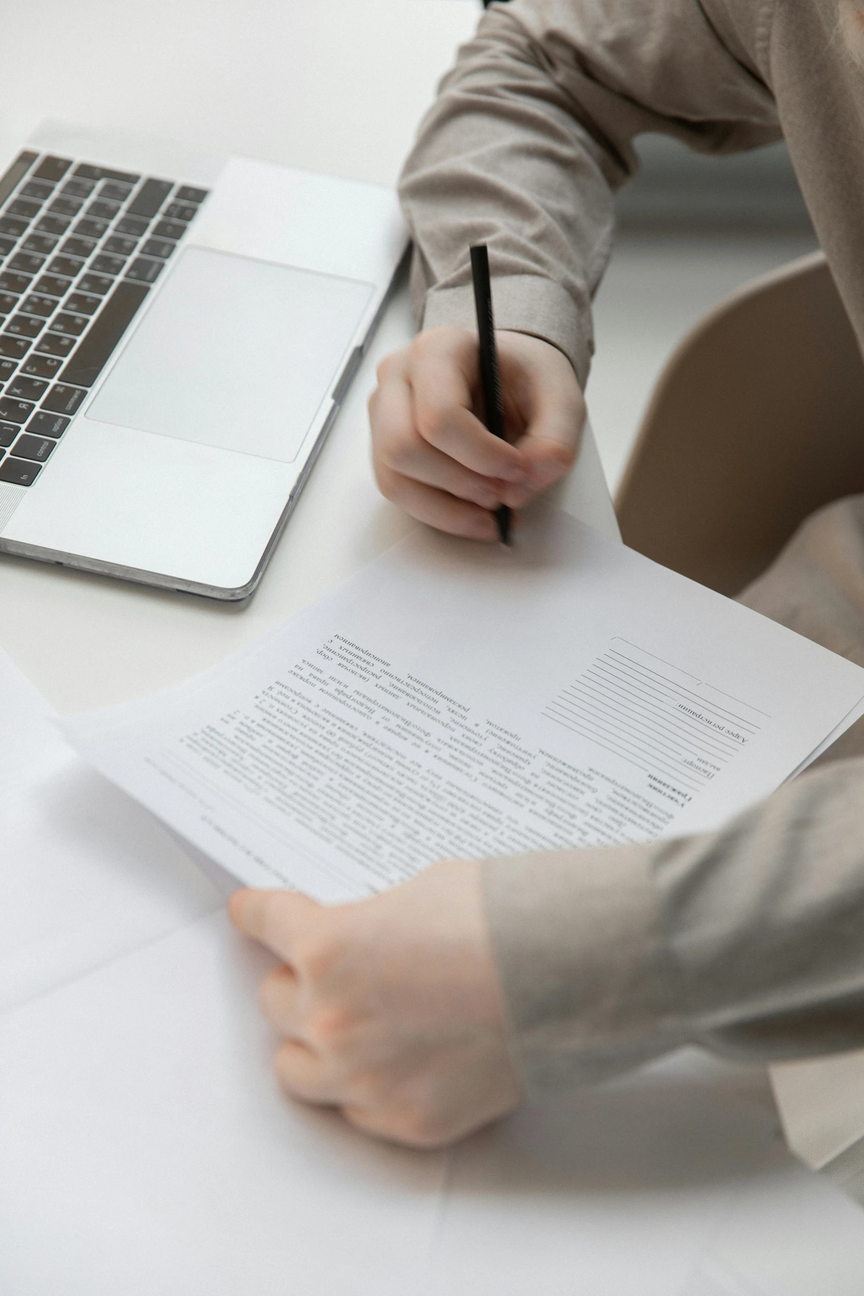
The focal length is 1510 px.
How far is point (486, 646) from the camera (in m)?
0.68
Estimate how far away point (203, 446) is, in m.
0.74
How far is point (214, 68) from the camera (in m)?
0.97
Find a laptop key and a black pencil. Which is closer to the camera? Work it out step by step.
Laptop key: at (105, 333), depth ≈ 78.3 cm
Black pencil: at (488, 365), depth ≈ 70.9 cm
Compare the depths: 70.9 < 78.3
Answer: black pencil
